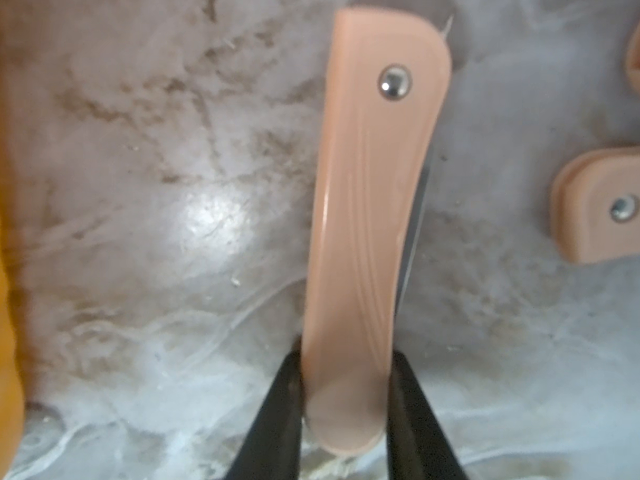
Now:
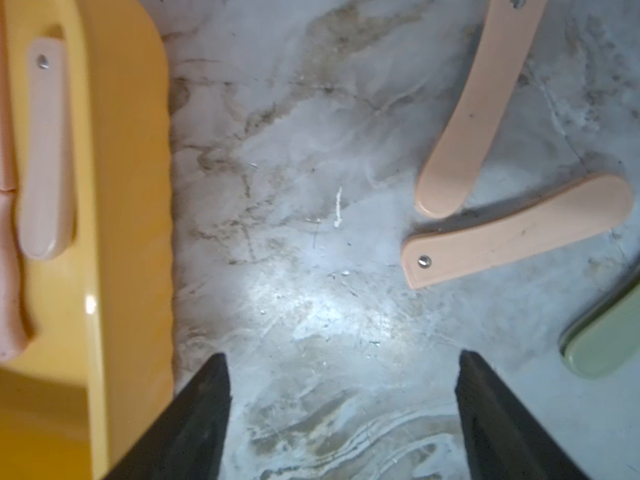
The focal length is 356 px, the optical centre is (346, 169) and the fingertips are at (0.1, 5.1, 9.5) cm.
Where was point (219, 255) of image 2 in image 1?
[138, 161]
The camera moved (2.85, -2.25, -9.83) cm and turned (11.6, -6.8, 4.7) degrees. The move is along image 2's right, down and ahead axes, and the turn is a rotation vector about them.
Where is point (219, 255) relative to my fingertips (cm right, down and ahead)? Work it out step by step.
Match in image 1: (138, 161)
Lens distortion: small
Without the rotation = (138, 161) rotated by (-11.6, 6.8, -4.7) degrees = (191, 247)
Shift in x = 191 - 219 = -28 px
Pixels from centre = 191 - 346 = -155 px
Depth = (focal length × move right - pixels from centre × move ahead) / shift = (356 × 2.85 - (-155) × (-9.83)) / (-28) = (1014.6 - 1523.65) / (-28) = -509.05 / (-28) = 18.2 cm
Right of the camera ≈ -6.5 cm
Down from the camera ≈ 4.1 cm
Offset = (right, down, depth) - fingertips = (-6.5, 4.1, 18.2) - (0.1, 5.1, 9.5) = (-6.6, -1.0, 8.7) cm
Would the fingertips close on that exact spot? no
